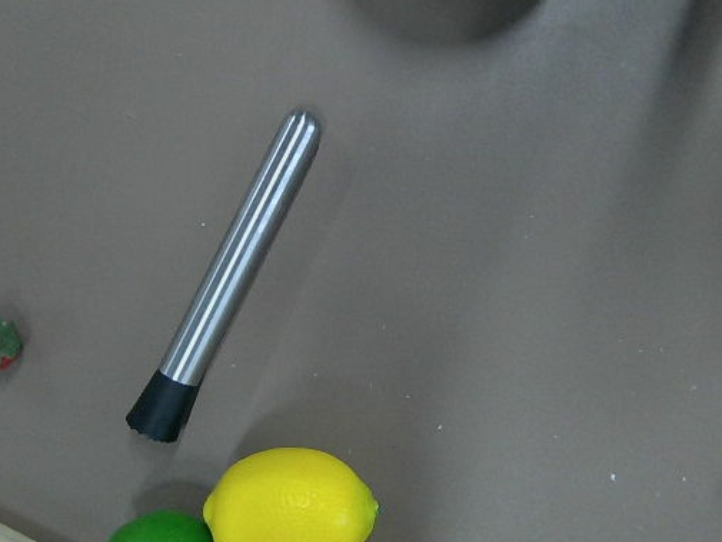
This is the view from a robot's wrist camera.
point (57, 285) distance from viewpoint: 41 centimetres.
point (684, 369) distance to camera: 37 centimetres.
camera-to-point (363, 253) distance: 39 centimetres.
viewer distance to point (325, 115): 40 centimetres.
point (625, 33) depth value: 38 centimetres.
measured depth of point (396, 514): 38 centimetres.
